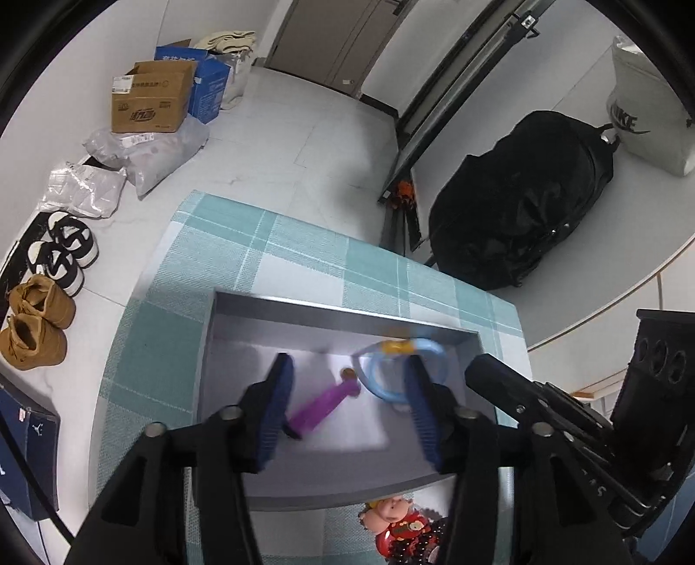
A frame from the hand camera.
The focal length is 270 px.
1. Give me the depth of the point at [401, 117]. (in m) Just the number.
1.732
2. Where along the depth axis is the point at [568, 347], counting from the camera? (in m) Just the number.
0.412
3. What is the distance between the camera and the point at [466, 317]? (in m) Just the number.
0.286
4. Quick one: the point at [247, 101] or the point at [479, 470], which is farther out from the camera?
point at [247, 101]
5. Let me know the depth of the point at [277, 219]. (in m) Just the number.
0.233
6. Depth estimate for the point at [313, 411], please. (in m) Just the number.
0.155
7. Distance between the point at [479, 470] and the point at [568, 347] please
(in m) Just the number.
0.567
